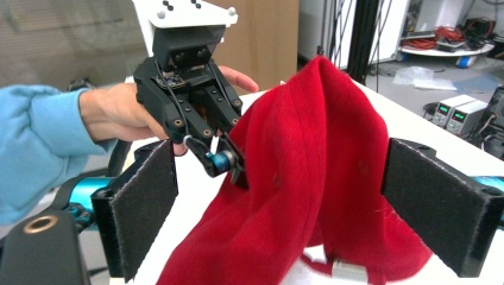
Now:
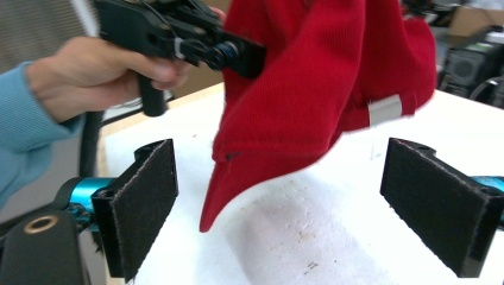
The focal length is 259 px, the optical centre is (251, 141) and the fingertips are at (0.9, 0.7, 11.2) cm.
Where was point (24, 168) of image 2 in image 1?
[65, 169]
